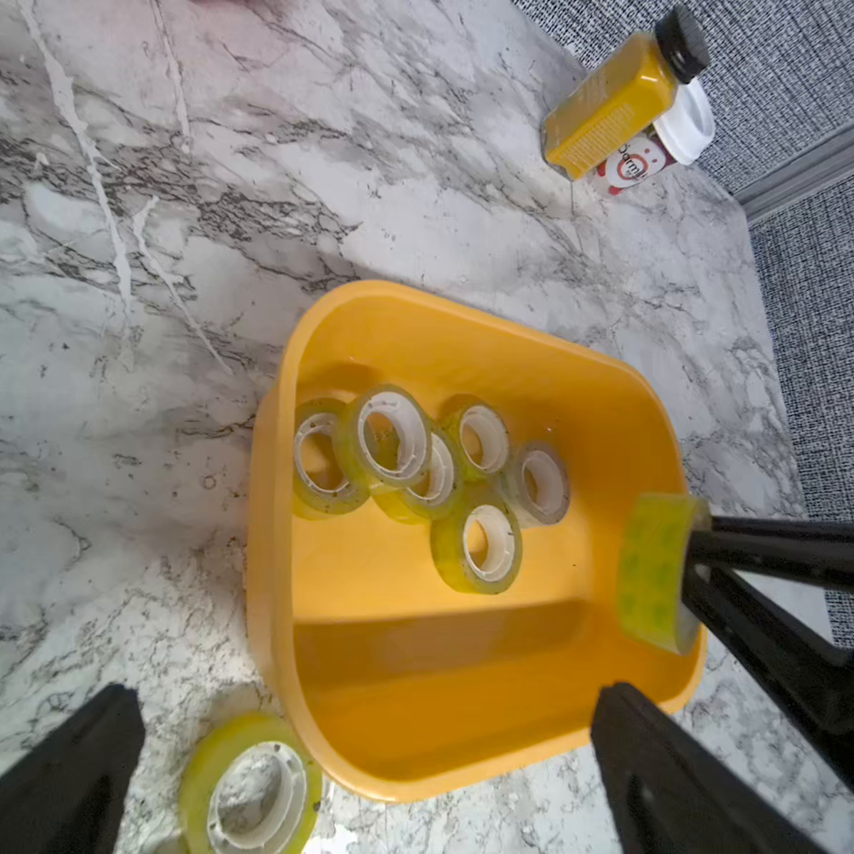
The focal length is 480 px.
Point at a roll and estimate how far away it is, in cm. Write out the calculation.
Position in the image: (327, 499)
Endpoints: (330, 399), (330, 516)
Size in pixels = 516 - 399 = 117 px
True size: about 4.6 cm
Depth = focal length * true size / size in pixels = 480 * 4.6 / 117 = 18.9 cm
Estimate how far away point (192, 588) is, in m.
0.178
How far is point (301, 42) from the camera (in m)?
0.260
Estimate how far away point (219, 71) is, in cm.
22.8
